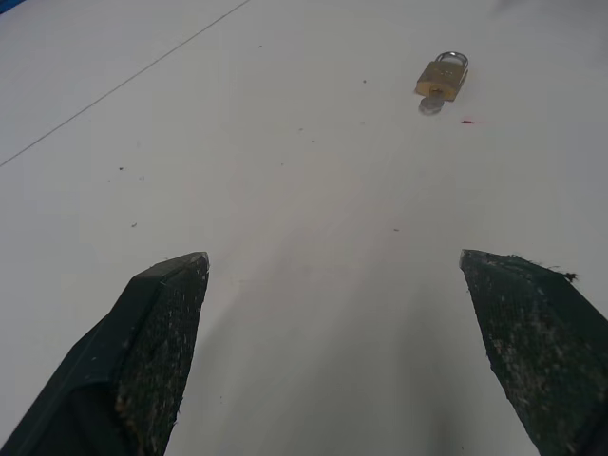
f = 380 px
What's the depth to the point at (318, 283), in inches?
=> 6.0 inches
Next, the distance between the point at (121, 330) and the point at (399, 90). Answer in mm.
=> 205 millimeters
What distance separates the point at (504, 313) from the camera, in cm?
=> 8.1 centimeters
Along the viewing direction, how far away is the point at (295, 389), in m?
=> 0.126 meters
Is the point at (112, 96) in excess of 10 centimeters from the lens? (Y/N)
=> Y
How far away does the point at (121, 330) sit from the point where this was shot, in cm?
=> 6.3 centimeters
